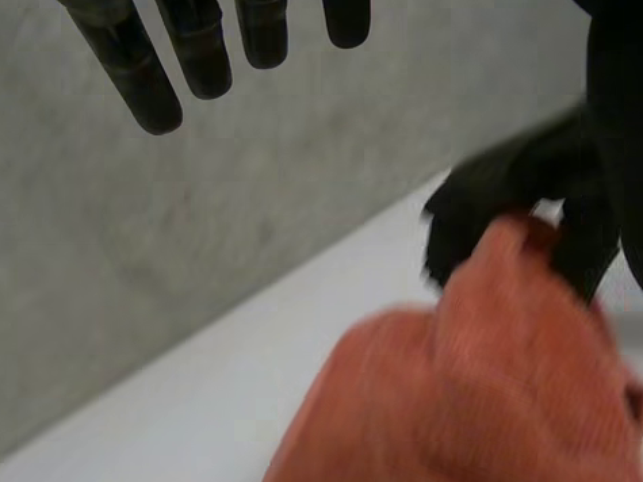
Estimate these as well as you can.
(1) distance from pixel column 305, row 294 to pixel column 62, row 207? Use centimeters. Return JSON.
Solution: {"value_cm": 30.0}
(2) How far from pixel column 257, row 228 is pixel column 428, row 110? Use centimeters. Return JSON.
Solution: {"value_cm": 39.2}
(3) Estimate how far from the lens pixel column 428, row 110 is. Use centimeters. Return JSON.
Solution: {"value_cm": 93.7}
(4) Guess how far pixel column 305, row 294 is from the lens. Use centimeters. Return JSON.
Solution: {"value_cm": 67.4}
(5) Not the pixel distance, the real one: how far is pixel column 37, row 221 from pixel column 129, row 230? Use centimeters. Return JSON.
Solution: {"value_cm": 9.9}
